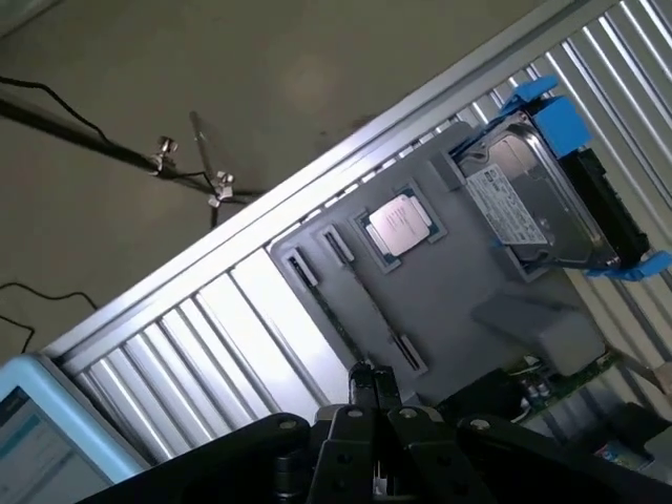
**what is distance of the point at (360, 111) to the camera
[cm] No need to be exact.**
About 125 cm from the camera.

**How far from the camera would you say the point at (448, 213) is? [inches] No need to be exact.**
Looks like 14 in.

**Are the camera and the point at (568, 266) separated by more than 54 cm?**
no

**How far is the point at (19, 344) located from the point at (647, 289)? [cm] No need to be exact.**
approx 156 cm

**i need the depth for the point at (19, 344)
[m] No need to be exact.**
The depth is 1.26 m.

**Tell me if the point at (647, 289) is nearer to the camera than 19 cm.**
no

